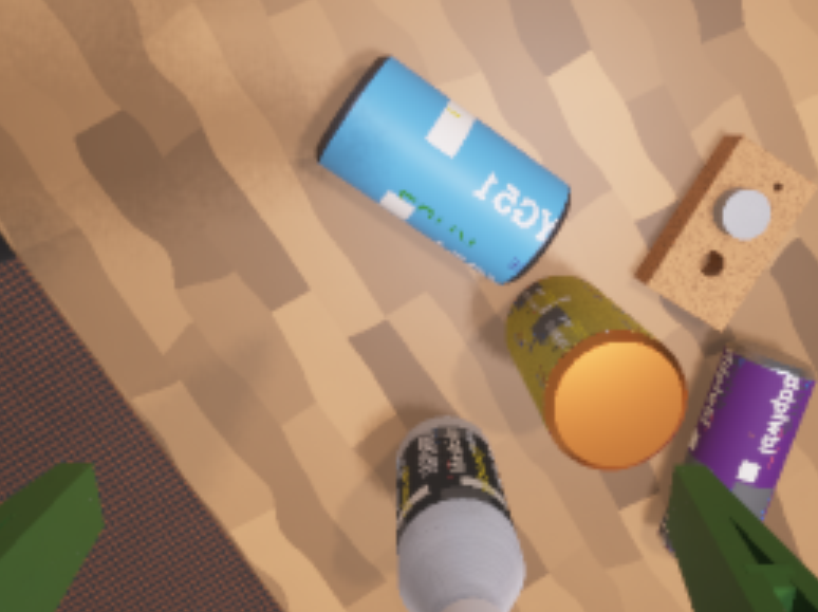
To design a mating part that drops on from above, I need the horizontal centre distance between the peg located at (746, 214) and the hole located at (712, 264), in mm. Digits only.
33
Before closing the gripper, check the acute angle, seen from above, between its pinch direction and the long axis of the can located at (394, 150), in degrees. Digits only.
34
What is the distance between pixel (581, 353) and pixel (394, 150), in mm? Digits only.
128
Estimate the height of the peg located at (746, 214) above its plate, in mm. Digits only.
13
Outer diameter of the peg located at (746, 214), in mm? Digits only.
28
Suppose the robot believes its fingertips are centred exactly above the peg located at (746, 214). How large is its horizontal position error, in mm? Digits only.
193
